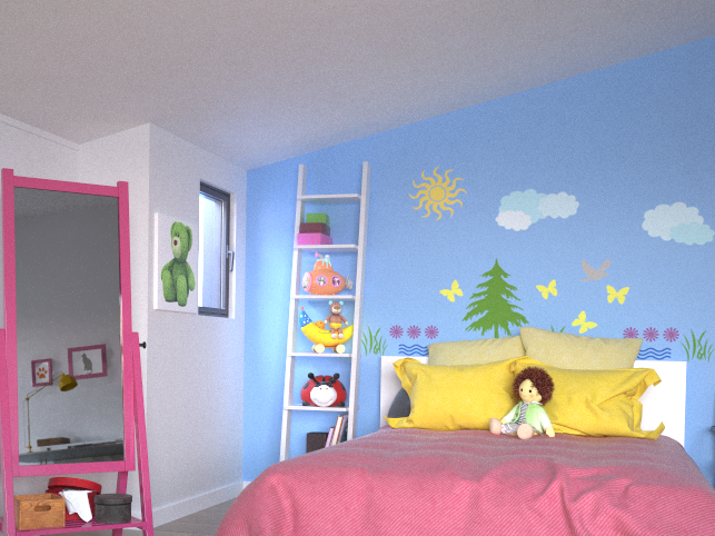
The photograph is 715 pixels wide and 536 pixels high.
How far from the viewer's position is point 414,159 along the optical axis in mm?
5426

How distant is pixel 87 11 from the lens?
10.9ft

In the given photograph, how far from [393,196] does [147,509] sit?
7.94 feet

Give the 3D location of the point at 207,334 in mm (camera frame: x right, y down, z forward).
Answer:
(-779, 342, 5077)

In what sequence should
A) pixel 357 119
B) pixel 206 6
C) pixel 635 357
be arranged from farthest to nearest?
pixel 357 119 > pixel 635 357 > pixel 206 6

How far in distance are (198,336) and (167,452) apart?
2.15 feet

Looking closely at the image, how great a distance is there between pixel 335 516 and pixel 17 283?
4.88 ft

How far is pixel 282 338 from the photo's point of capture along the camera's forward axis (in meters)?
5.53

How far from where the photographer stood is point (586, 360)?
4.76 m

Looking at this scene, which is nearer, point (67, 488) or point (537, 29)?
point (67, 488)

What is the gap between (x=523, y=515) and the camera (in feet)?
9.83

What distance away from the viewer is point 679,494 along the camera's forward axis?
2980 millimetres

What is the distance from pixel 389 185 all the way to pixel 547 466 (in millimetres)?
2513

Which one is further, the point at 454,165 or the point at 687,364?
the point at 454,165

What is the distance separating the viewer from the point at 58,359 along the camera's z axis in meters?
3.66

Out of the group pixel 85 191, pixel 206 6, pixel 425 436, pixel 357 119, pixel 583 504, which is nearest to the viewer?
pixel 583 504

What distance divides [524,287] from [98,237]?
7.69 feet

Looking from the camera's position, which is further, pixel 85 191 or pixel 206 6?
pixel 85 191

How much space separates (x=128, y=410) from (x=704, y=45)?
3357mm

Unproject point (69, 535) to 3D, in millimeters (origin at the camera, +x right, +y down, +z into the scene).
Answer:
(-1263, 1167, 4176)

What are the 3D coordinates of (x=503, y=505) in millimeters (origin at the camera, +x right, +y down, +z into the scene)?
(458, 743, 3045)

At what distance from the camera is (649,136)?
512 centimetres

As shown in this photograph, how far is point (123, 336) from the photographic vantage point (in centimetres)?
381
